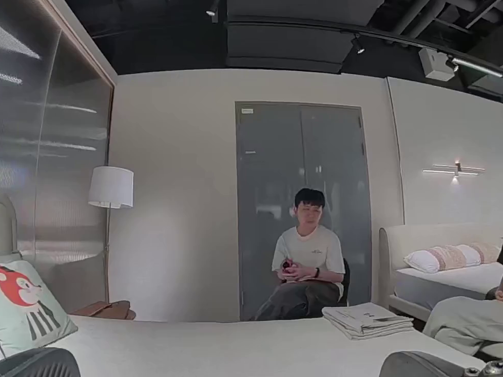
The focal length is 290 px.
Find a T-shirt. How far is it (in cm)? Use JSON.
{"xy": [320, 249], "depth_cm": 189.3}
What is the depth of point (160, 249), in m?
2.86
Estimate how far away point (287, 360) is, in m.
0.85
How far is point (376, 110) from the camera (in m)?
3.01
